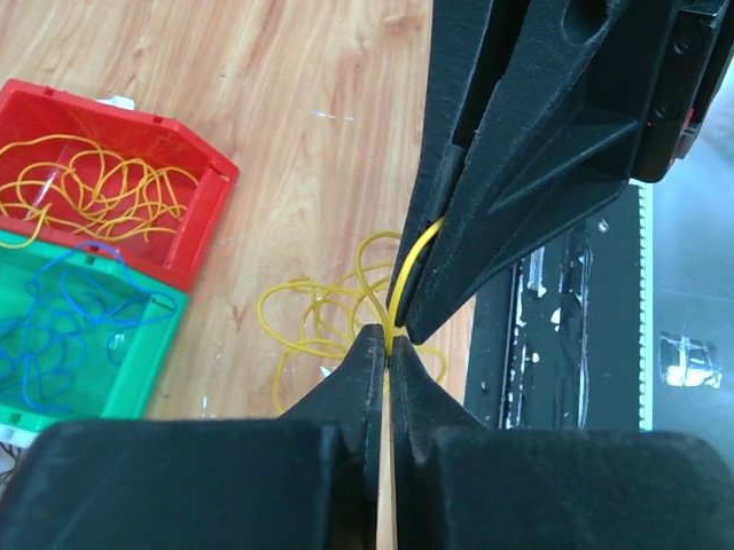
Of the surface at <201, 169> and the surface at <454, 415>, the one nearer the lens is the surface at <454, 415>.
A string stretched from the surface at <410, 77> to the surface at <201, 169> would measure 9.2 inches.
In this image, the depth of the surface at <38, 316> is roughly 16.5 inches.
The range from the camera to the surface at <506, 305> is 17.7 inches.
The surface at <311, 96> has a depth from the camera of 19.7 inches.
